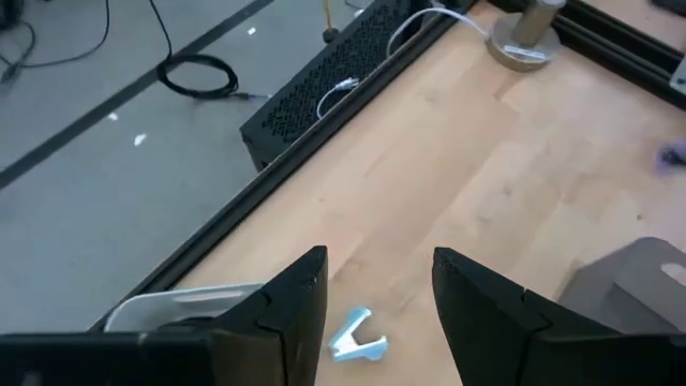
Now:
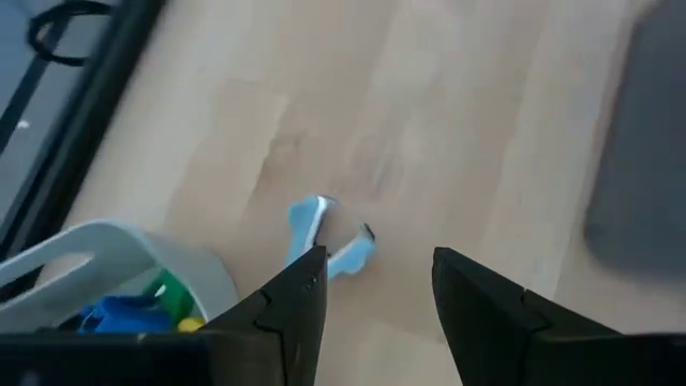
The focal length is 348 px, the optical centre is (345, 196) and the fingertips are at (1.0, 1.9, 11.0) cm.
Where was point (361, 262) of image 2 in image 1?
[379, 355]
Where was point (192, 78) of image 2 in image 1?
[313, 203]
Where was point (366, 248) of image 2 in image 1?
[384, 347]
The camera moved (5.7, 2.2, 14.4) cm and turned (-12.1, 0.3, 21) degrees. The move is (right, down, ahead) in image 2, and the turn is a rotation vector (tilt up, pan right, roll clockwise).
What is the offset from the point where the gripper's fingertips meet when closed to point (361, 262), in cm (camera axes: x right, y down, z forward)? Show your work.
Match in image 1: (379, 355)
Lens distortion: small
Without the rotation = (379, 355) rotated by (12.1, -0.3, -21) degrees = (413, 254)
Parallax in x = 413 − 361 = 52 px
Pixels from centre = 413 − 345 = 68 px
Depth = (focal length × move right − pixels from centre × move ahead) ÷ parallax = (348 × 5.7 − 68 × 14.4) ÷ 52 = (1983.6 − 979.2) ÷ 52 = 1004.4 ÷ 52 = 19.3 cm
Right of the camera = (x − centre x) × depth ÷ focal length = (361 − 345) × 19.3 ÷ 348 = 0.9 cm
Down from the camera = (y − centre y) × depth ÷ focal length = (262 − 196) × 19.3 ÷ 348 = 3.7 cm
Offset = (right, down, depth) − fingertips = (0.9, 3.7, 19.3) − (1.0, 1.9, 11.0) = (-0.1, 1.8, 8.3) cm
Between the fingers? no
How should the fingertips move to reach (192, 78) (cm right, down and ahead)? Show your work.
Match in image 1: (313, 203)
Lens distortion: small
Without the rotation = (313, 203) rotated by (12.1, -0.3, -21) degrees = (302, 142)
Parallax in x = 302 − 192 = 110 px
Pixels from centre = 302 − 345 = -43 px
Depth = (focal length × move right − pixels from centre × move ahead) ÷ parallax = (348 × 5.7 − (-43) × 14.4) ÷ 110 = (1983.6 − (-619.2)) ÷ 110 = 2602.8 ÷ 110 = 23.7 cm
Right of the camera ≈ -10.5 cm
Down from the camera ≈ -8.1 cm
Offset = (right, down, depth) − fingertips = (-10.5, -8.1, 23.7) − (1.0, 1.9, 11.0) = (-11.5, -10.0, 12.7) cm
Between the fingers? no
